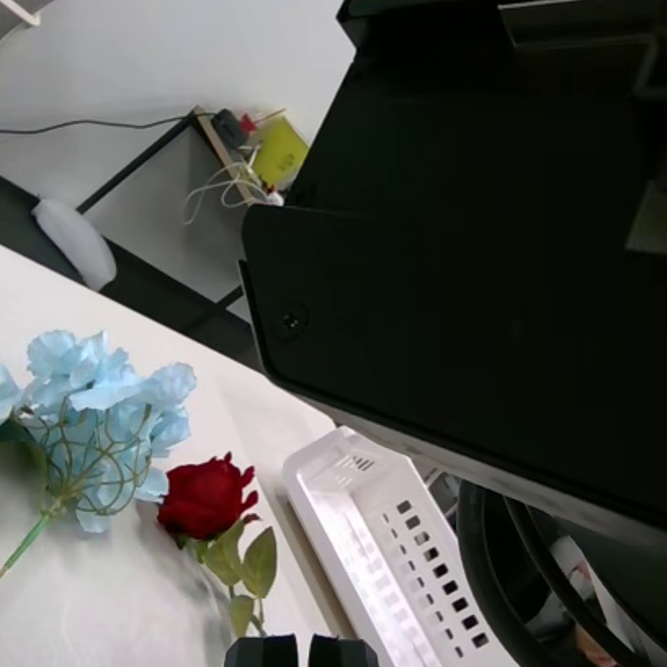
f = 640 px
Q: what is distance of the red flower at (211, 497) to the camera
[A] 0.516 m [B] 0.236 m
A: [A] 0.516 m
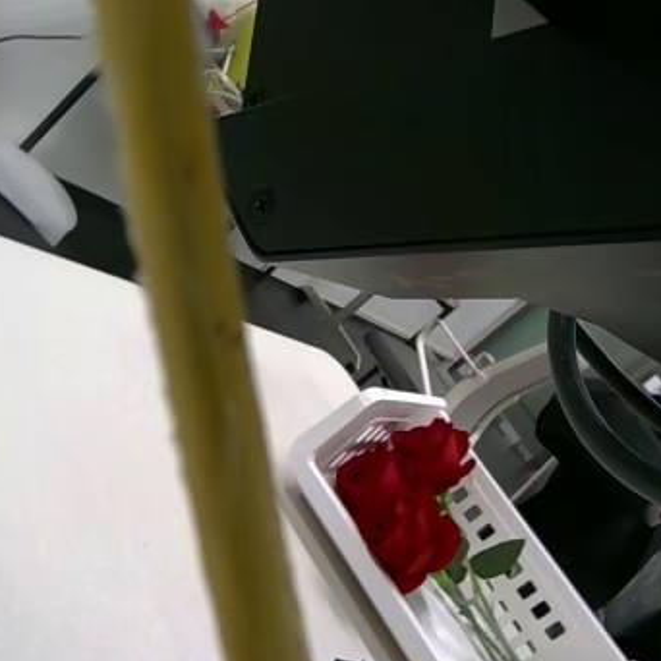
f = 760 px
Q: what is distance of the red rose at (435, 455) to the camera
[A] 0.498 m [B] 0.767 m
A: [B] 0.767 m
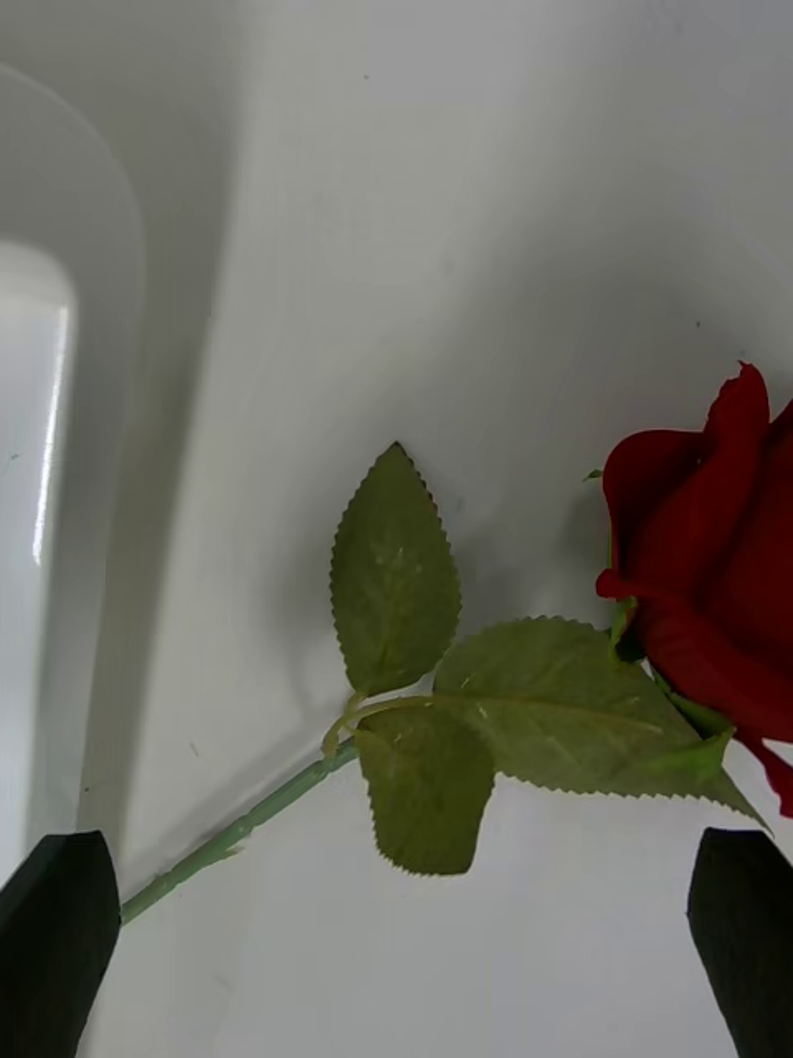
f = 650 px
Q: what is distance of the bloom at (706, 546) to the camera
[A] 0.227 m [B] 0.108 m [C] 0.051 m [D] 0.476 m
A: [B] 0.108 m
